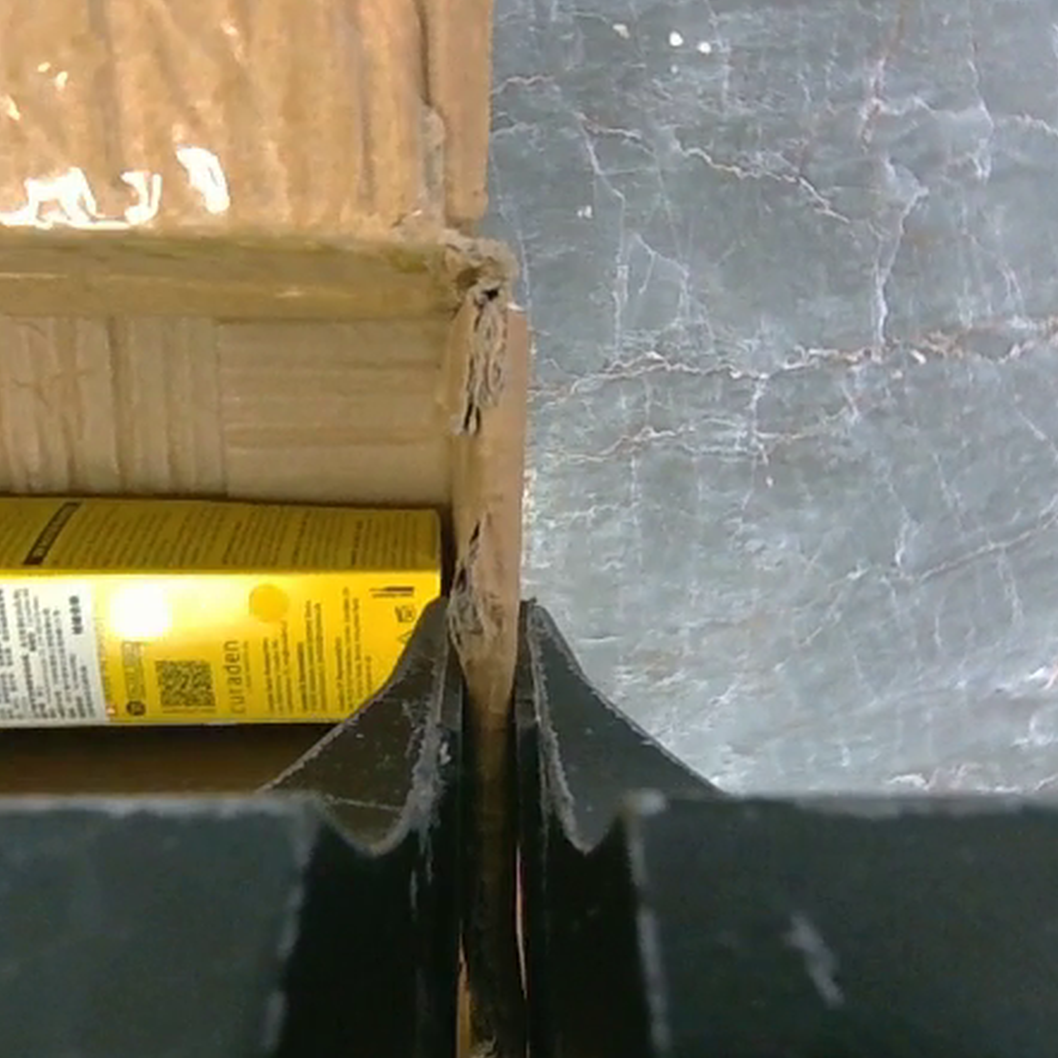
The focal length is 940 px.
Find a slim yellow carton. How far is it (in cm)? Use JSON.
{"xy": [99, 618], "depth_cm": 19.3}
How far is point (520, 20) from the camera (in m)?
0.217
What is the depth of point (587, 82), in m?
0.222
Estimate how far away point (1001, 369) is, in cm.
25.0
